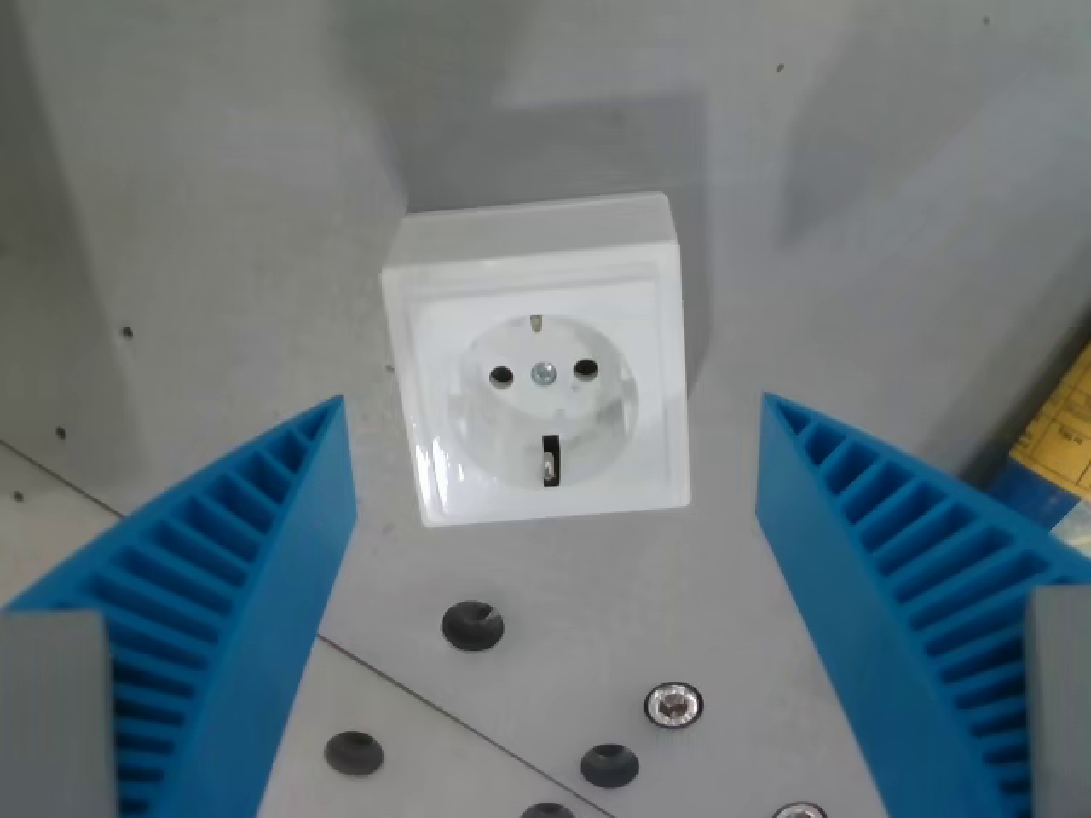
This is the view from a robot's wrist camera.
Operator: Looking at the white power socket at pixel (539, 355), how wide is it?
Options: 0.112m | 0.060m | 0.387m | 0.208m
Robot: 0.060m
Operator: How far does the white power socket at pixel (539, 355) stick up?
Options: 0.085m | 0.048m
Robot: 0.048m
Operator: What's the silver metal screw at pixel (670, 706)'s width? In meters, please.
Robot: 0.017m.
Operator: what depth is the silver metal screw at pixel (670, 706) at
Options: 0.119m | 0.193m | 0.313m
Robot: 0.313m
